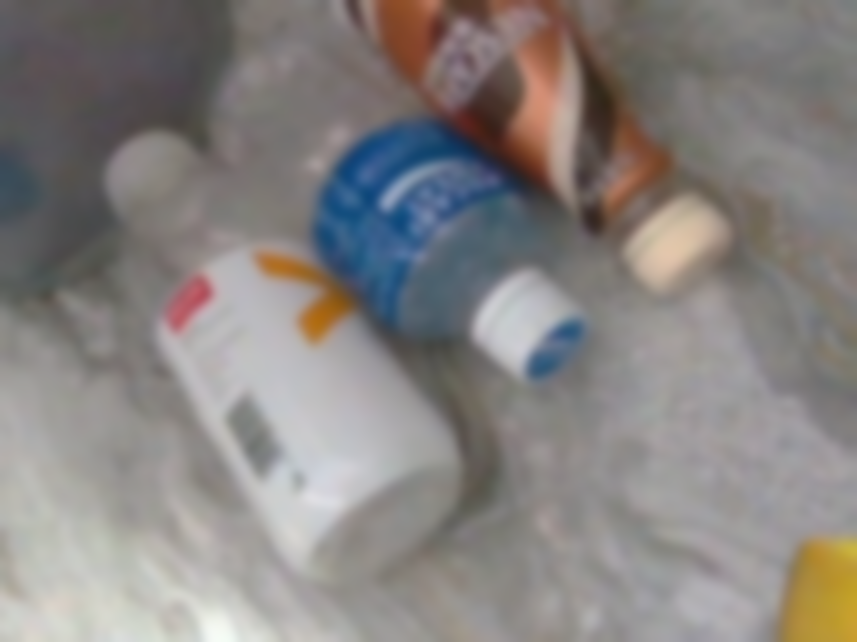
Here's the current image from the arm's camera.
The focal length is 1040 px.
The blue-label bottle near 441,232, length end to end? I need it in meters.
0.096
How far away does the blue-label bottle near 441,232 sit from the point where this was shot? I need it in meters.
0.321
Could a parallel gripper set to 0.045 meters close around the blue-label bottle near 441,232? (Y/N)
N
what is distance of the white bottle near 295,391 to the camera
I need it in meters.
0.317
